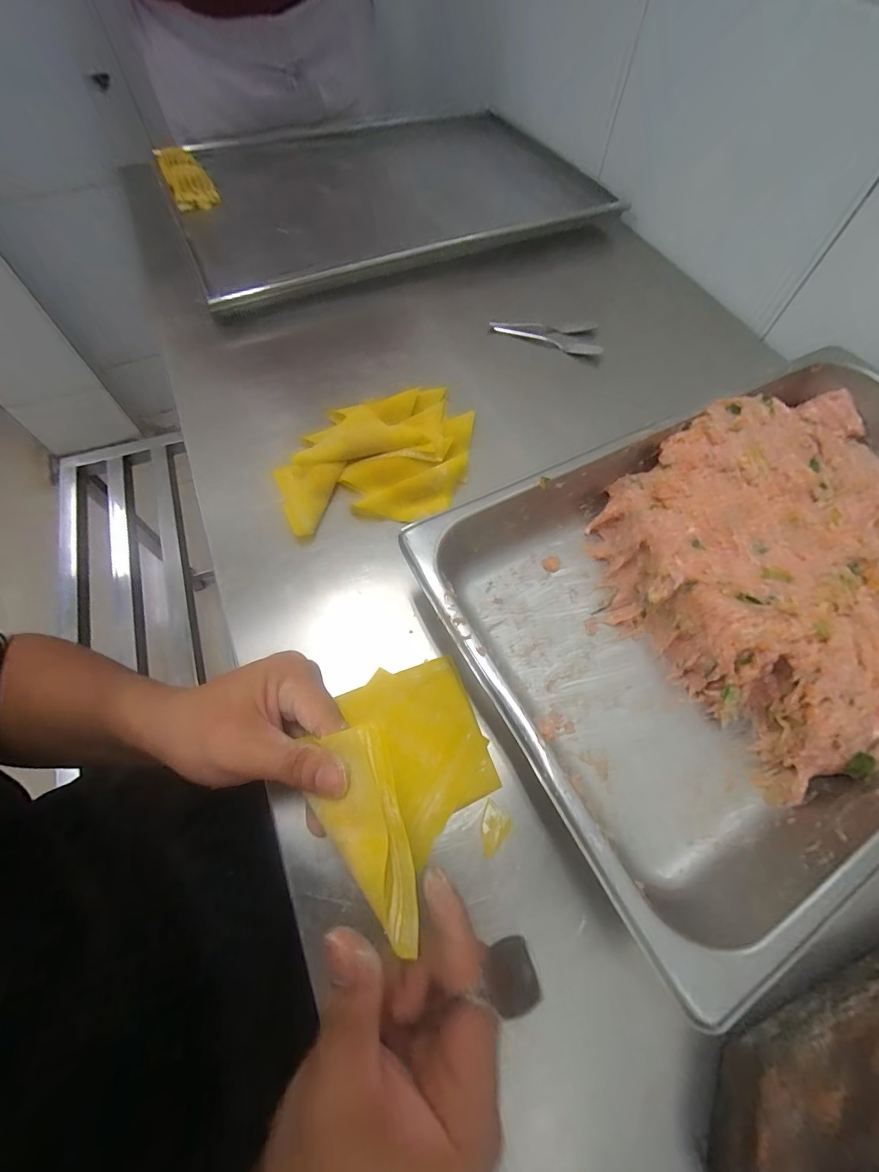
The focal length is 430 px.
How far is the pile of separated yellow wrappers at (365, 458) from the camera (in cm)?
42.2
